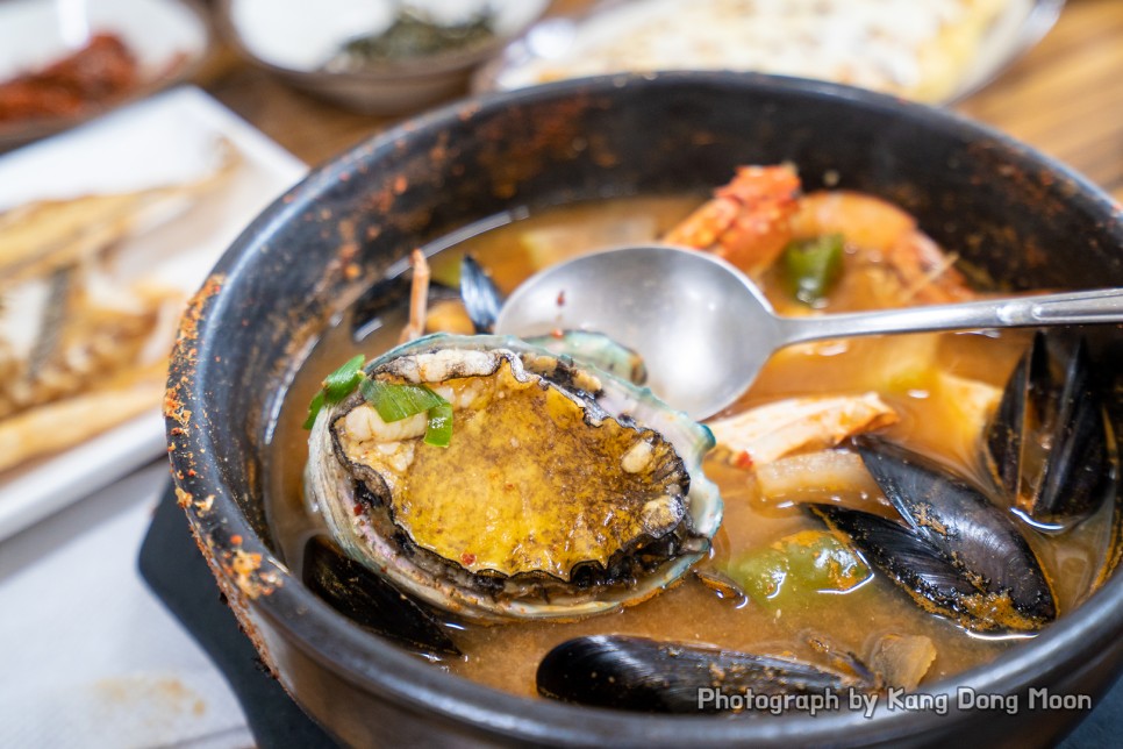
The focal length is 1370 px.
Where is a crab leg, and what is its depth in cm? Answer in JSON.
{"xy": [798, 427], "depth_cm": 27.0}
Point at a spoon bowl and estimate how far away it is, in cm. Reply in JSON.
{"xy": [658, 318], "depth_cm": 29.3}
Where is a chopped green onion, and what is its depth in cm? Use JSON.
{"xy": [399, 399], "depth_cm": 23.8}
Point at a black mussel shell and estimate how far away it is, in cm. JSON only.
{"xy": [674, 675], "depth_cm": 22.1}
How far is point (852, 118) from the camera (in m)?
0.304
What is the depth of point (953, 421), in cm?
27.6
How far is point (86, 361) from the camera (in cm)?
36.1
